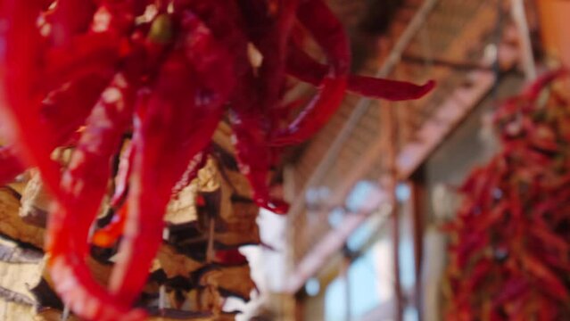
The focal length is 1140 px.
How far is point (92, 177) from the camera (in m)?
0.481
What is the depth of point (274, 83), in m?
0.535
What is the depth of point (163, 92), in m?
0.489
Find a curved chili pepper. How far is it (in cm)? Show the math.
Location: (169, 146)
Endpoints: (118, 299), (209, 31)
Span in pixels = √((209 − 118)² + (299 − 31)²) = 283 px
True span ≈ 12.0 cm
Distance = focal length × true span ÷ span in pixels = 1140 × 12.0 ÷ 283 = 48.3 cm
